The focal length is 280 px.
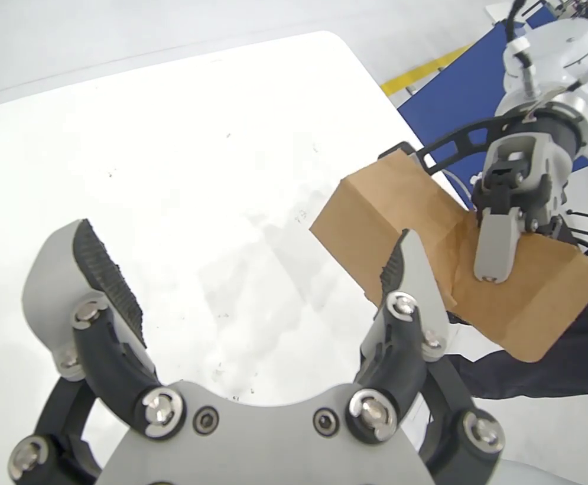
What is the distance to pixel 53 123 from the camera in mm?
291

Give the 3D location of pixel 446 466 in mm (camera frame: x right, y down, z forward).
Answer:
(34, 50, 66)

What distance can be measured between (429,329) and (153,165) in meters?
0.359

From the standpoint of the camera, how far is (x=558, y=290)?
182 millimetres

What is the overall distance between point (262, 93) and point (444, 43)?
3.178 metres

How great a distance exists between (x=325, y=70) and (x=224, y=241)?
448mm

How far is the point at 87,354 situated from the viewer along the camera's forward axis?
6.7cm

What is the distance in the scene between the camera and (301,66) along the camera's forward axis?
1.779ft

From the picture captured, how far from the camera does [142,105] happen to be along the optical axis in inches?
13.95

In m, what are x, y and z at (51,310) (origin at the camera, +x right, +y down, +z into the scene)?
(-0.070, 0.020, 0.074)

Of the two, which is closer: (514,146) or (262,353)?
(514,146)

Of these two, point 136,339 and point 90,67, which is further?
point 90,67

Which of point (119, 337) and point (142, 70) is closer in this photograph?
point (119, 337)

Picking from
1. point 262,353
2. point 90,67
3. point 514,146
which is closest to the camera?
point 514,146

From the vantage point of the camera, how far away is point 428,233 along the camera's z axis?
22.7cm

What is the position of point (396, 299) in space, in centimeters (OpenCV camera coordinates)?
(3.3, 1.8, 9.6)

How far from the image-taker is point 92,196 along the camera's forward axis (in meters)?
0.296

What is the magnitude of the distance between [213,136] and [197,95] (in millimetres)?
73

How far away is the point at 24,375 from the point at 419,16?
3.637m

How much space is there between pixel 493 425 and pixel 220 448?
0.067 m

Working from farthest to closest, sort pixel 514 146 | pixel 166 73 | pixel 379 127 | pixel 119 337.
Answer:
1. pixel 379 127
2. pixel 166 73
3. pixel 514 146
4. pixel 119 337

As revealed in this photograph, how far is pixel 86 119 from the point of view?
31.2 cm

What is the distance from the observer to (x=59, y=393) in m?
0.071
